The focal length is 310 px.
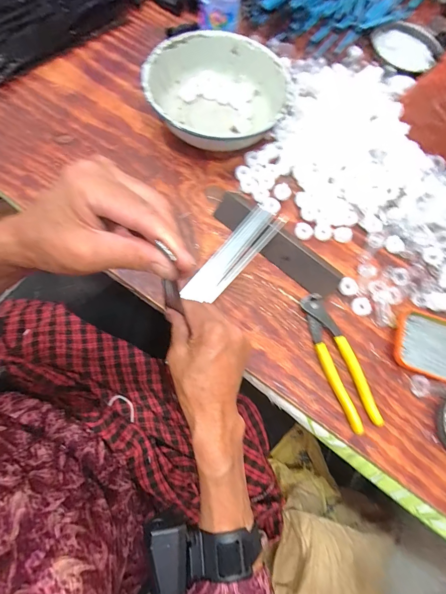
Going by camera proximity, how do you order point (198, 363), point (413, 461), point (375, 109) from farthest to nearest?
1. point (375, 109)
2. point (413, 461)
3. point (198, 363)

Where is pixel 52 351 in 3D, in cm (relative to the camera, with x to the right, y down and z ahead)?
(-25.8, 8.3, 47.0)

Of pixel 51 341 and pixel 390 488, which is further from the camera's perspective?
pixel 51 341

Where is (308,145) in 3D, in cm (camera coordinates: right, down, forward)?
(13.0, -23.1, 47.4)

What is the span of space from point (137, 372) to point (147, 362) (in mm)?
21

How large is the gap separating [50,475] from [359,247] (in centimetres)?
43.7

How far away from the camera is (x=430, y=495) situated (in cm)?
35.0

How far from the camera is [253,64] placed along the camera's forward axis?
1.607ft

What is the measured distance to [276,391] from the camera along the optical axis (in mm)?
379

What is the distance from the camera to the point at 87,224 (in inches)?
8.08

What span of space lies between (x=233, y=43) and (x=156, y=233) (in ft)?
1.514

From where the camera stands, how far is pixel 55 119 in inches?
18.71

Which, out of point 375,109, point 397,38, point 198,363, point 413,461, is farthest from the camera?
point 397,38

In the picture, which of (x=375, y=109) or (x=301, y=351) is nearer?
(x=301, y=351)

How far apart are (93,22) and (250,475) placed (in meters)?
0.777

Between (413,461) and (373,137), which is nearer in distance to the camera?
(413,461)

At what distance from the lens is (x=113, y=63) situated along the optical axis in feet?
1.731

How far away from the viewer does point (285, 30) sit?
1.873ft

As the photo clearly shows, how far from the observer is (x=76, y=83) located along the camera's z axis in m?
0.501

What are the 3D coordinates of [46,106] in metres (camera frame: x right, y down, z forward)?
(-0.274, -0.295, 0.481)

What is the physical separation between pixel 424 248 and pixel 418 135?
0.170 metres

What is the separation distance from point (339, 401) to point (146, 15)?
0.716 meters

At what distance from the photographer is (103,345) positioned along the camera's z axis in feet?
1.606
